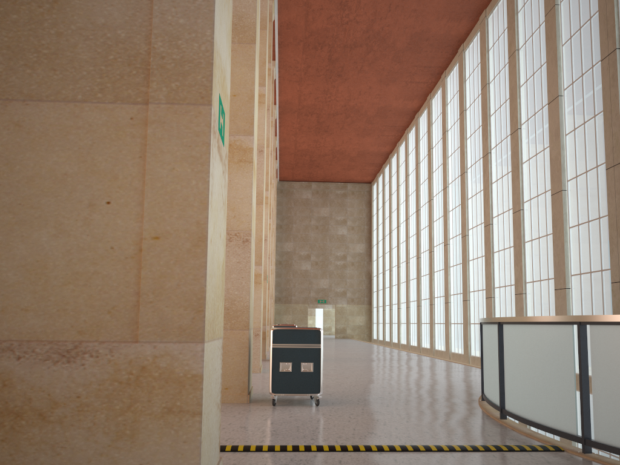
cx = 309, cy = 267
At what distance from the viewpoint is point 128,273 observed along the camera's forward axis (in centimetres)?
454

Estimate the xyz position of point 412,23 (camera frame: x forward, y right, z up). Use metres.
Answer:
(28.10, 5.38, 12.81)

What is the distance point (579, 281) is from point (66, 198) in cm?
1765

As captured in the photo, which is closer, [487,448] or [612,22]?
[487,448]

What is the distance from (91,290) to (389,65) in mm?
31593

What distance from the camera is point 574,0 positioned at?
61.6 ft

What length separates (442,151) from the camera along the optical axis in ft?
112

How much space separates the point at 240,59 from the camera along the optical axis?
11.6m

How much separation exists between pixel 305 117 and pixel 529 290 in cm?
2477

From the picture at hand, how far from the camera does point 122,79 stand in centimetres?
471

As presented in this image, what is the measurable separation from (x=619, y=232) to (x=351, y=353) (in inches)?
631

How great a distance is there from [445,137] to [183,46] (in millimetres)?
30378

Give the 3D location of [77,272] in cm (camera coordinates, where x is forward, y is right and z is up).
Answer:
(452, -196, -4)

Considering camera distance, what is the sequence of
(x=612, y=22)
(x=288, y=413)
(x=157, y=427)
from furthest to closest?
(x=612, y=22)
(x=288, y=413)
(x=157, y=427)

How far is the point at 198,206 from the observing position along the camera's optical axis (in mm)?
4603

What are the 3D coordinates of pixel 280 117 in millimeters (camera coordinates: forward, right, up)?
(41098, -2299, 11542)

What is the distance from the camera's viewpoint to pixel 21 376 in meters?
4.38

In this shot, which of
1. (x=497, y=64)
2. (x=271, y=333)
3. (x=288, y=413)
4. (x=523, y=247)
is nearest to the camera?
(x=288, y=413)

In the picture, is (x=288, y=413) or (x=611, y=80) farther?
(x=611, y=80)

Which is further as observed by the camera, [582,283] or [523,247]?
[523,247]

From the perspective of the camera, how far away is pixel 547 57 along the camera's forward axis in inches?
800

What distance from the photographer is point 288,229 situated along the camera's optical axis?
59238 millimetres

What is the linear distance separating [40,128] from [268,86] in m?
21.9
